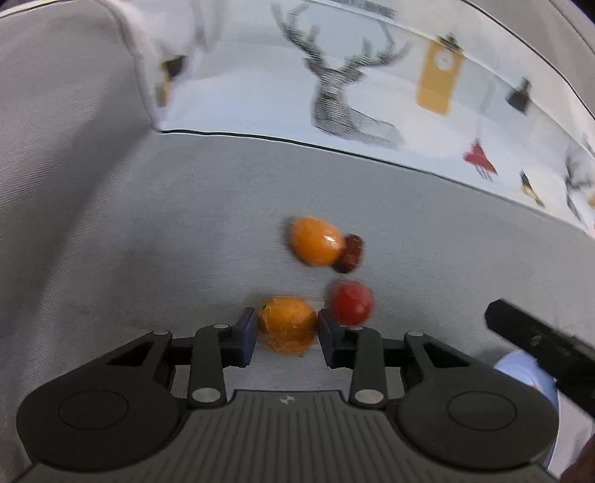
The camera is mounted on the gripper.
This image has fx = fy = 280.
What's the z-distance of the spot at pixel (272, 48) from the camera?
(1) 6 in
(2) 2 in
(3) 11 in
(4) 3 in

(3) 11 in

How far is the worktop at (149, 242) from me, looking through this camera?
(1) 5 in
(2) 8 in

(2) 8 in

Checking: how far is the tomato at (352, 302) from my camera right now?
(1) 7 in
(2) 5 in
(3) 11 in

(1) 7 in

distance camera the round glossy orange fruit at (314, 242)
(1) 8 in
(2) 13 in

(1) 8 in

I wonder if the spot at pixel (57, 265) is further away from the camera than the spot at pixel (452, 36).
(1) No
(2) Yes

(1) No

